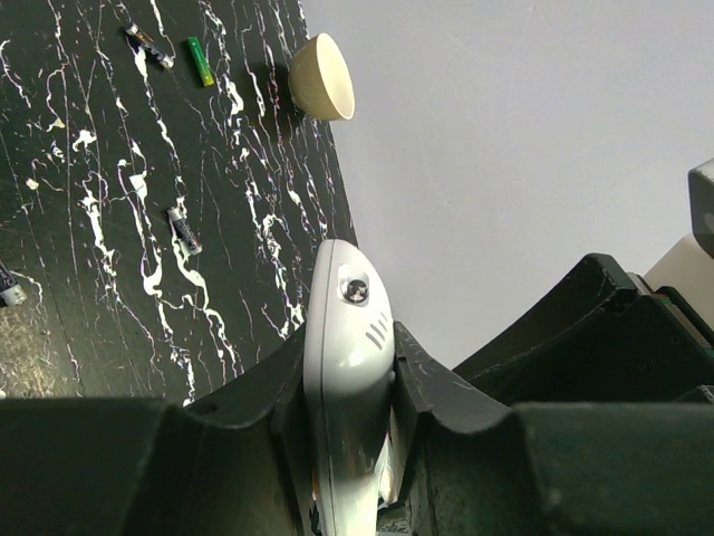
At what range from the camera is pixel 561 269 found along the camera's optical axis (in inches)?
27.89

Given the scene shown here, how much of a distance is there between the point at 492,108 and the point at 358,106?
0.742 ft

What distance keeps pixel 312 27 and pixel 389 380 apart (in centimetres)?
79.7

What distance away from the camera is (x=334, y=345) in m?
0.094

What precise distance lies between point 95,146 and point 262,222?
0.199 m

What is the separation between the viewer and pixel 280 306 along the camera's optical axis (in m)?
0.489

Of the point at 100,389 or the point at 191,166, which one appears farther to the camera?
the point at 191,166

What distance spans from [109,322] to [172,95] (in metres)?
0.211

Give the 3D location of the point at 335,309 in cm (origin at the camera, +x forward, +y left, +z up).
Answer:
(10.0, 0.5, -0.9)

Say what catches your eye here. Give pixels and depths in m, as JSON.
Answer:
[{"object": "remote control", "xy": [346, 302], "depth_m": 0.102}]

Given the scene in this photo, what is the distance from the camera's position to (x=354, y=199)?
2.503 ft

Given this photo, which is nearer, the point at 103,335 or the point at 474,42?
the point at 103,335

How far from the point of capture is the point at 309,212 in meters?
0.594

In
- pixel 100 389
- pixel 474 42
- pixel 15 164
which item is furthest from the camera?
pixel 474 42

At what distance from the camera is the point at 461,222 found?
29.30 inches

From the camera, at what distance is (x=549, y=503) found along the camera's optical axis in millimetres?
31

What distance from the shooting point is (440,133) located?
72.6cm

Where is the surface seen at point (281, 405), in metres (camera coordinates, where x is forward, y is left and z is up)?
(0.077, 0.014, -0.024)
